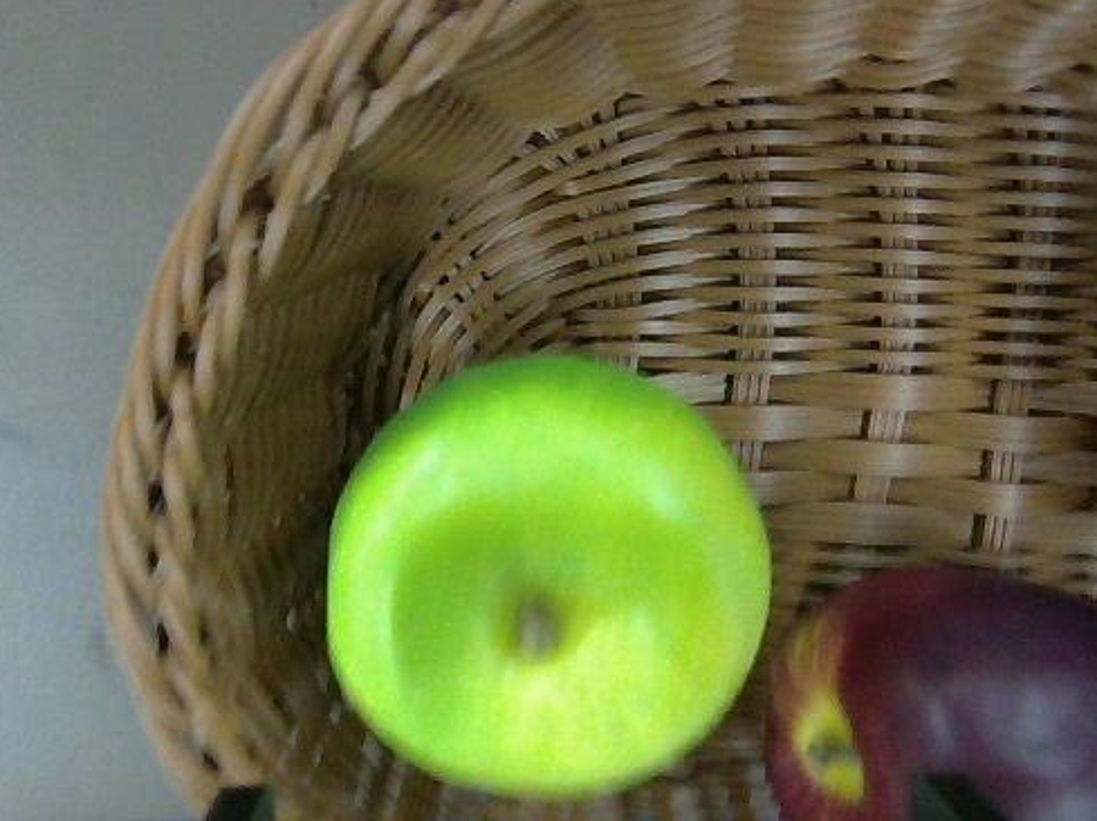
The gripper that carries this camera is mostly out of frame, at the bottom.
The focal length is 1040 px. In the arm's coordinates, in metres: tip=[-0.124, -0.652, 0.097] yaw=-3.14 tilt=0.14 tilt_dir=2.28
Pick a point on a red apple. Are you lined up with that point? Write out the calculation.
Red apple: pixel (1006, 683)
Spot straight below the gripper: (520, 576)
Error right in the picture ~ 0.091 m
Error up in the picture ~ -0.005 m
Picture right, in the arm's axes = (cos(yaw), sin(yaw)) = (cos(-3.14), sin(-3.14)) = (-1.000, -0.002)
Picture up, in the arm's axes = (-sin(yaw), cos(yaw)) = (0.002, -1.000)
Move = error right * picture right + error up * picture up = 0.091 * (-1.000, -0.002) + (-0.005) * (0.002, -1.000) = (-0.091, 0.005) m
Goal = tip + move = (-0.124, -0.652) + (-0.091, 0.005) = (-0.215, -0.647) m
Length of the move = sqrt((-0.091)**2 + 0.005**2) = 0.091 m
Lined up (within 0.02 m)? 0.091 >= 0.02, so no
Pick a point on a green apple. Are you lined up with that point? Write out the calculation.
Green apple: pixel (546, 584)
Spot straight below the gripper: (520, 576)
Error right in the picture ~ -0.002 m
Error up in the picture ~ 0.024 m
Picture right, in the arm's axes = (cos(yaw), sin(yaw)) = (cos(-3.14), sin(-3.14)) = (-1.000, -0.002)
Picture up, in the arm's axes = (-sin(yaw), cos(yaw)) = (0.002, -1.000)
Move = error right * picture right + error up * picture up = -0.002 * (-1.000, -0.002) + 0.024 * (0.002, -1.000) = (0.002, -0.024) m
Goal = tip + move = (-0.124, -0.652) + (0.002, -0.024) = (-0.122, -0.676) m
Length of the move = sqrt(0.002**2 + (-0.024)**2) = 0.024 m
Lined up (within 0.02 m)? 0.024 >= 0.02, so no
